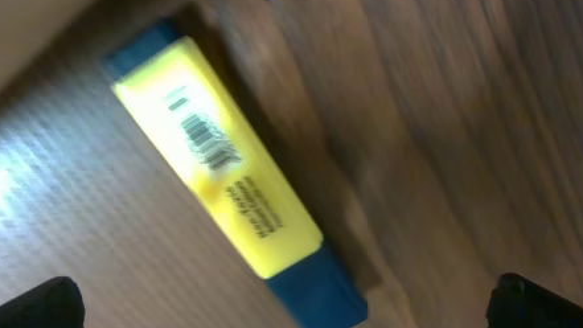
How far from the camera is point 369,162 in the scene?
0.144 metres

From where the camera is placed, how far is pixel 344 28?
127 mm

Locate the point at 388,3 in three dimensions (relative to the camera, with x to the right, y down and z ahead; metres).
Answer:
(0.029, -0.048, 0.126)

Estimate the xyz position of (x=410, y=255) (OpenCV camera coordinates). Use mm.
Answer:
(44, 34, 160)

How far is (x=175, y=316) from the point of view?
159 millimetres

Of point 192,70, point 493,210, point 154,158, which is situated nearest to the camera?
point 192,70

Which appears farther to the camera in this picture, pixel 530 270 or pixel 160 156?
pixel 530 270

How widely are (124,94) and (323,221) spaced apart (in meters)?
0.077

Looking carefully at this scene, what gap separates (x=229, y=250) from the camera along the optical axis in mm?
151

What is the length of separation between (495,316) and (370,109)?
0.069m

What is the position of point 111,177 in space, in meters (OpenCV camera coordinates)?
(-0.058, 0.004, 0.136)

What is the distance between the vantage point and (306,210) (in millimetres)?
137

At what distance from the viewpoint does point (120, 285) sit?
15.1cm

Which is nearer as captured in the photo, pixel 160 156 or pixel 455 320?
pixel 160 156

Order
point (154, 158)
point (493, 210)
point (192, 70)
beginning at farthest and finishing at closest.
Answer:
point (493, 210) > point (154, 158) > point (192, 70)

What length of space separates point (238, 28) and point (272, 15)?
0.035ft

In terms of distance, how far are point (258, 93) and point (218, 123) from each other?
0.065 ft

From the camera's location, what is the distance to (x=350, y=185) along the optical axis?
14.7 centimetres

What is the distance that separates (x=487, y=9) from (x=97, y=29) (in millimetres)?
116

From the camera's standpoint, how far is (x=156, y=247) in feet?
0.484

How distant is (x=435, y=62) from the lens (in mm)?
135

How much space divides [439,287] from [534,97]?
0.077 meters

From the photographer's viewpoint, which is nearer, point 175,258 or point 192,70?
point 192,70
